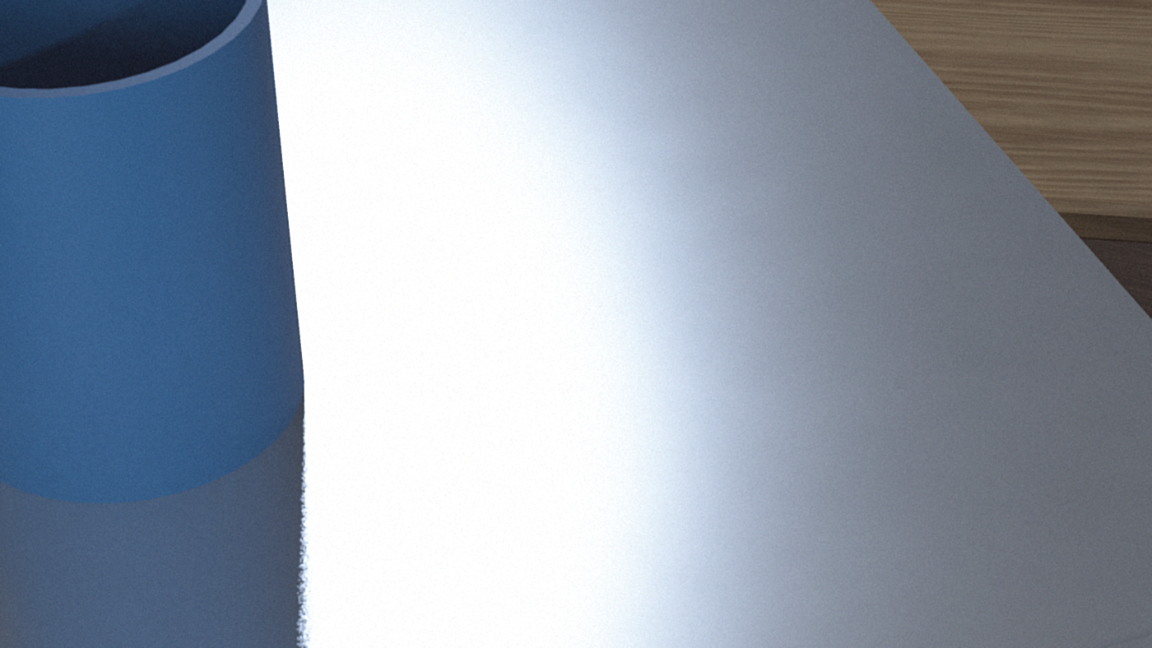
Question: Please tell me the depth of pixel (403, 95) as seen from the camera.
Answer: Pixel (403, 95) is at a depth of 0.700 m.

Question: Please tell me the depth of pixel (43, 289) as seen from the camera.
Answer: Pixel (43, 289) is at a depth of 0.548 m.

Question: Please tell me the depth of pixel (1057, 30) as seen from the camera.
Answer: Pixel (1057, 30) is at a depth of 2.023 m.

